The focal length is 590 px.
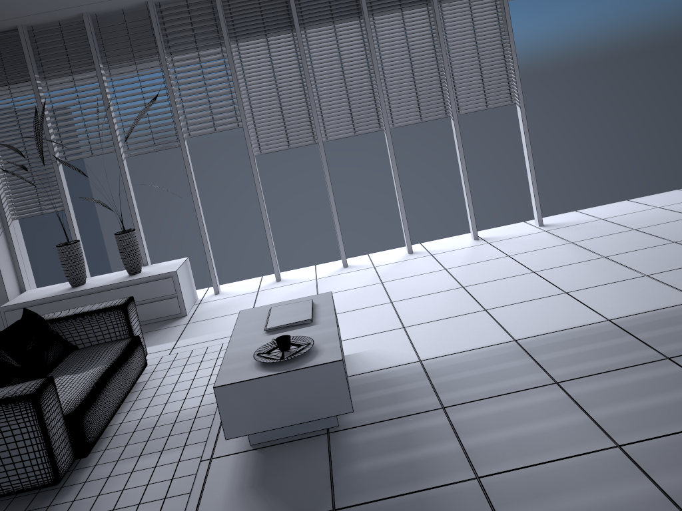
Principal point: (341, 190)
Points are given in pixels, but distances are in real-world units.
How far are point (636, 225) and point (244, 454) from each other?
14.4ft

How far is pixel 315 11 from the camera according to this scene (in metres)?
6.03

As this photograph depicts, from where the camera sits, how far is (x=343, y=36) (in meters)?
6.09

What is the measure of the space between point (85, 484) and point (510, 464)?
209 cm

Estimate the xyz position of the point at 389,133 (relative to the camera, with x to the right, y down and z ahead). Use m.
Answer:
(0.50, -0.59, 6.10)

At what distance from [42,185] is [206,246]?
180 centimetres

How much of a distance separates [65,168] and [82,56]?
11982 mm

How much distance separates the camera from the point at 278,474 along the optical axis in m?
2.71

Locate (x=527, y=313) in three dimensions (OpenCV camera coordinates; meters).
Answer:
(1.28, 0.84, 4.02)

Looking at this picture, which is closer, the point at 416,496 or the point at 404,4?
the point at 416,496

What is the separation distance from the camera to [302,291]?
5655 millimetres

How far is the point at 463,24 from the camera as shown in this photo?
6.15m

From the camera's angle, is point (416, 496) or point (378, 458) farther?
point (378, 458)

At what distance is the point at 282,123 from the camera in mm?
6156

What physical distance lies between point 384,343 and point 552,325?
1.09 m

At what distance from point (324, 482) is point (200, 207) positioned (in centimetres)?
392

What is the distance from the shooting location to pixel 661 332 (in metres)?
3.36

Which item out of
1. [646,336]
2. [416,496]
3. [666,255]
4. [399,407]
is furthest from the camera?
[666,255]

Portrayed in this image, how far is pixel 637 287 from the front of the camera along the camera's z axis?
13.4ft

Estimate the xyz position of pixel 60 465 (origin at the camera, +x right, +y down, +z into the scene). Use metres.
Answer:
(-1.39, 1.37, 2.91)

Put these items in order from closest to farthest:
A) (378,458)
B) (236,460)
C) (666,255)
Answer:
(378,458) < (236,460) < (666,255)

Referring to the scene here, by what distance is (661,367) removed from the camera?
2.98m

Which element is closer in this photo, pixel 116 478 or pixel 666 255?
pixel 116 478
